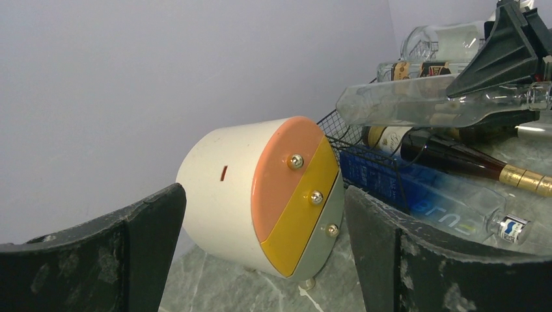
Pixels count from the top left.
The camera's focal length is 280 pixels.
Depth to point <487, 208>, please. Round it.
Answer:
It's about 40 cm away.
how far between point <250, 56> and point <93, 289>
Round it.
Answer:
Close to 59 cm.
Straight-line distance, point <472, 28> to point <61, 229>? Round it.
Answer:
My estimate is 87 cm.
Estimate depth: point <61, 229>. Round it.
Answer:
It's roughly 52 cm from the lens.
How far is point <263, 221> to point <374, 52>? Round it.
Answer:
The distance is about 64 cm.
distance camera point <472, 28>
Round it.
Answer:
Estimated at 53 cm.
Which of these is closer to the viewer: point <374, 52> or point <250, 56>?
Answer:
Should be point <250, 56>.
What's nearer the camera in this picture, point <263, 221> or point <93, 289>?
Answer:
Point <93, 289> is nearer.
